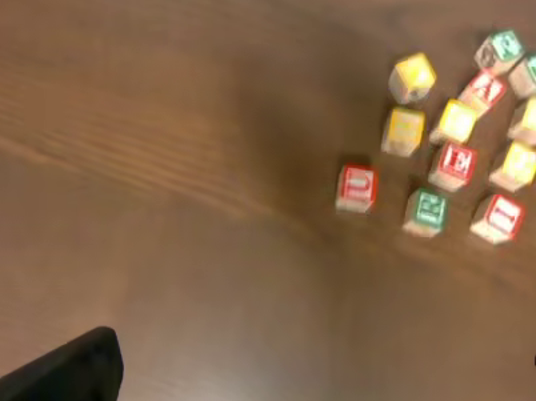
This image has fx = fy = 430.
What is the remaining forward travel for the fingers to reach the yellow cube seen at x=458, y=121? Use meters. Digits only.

0.321

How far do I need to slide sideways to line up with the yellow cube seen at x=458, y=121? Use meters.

right: 0.122

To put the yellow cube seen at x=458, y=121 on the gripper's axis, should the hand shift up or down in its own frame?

down

